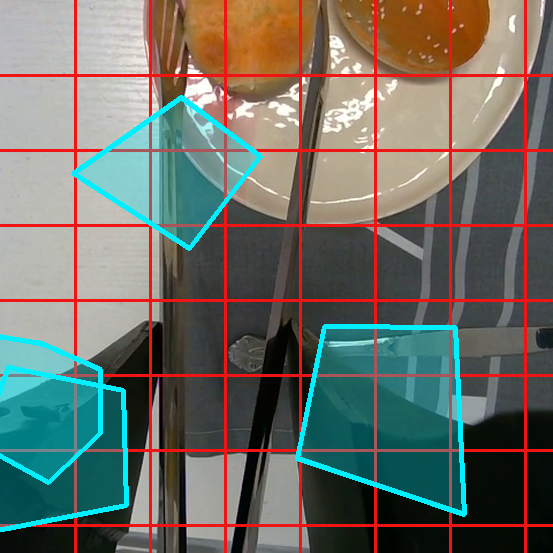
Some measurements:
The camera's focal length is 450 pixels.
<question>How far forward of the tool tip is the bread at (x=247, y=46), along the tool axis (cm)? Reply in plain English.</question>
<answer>14.6cm from the fingertips.</answer>
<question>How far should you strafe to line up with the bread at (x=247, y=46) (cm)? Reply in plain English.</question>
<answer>About 0.8cm to the right.</answer>
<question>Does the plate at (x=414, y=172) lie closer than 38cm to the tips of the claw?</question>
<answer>yep</answer>
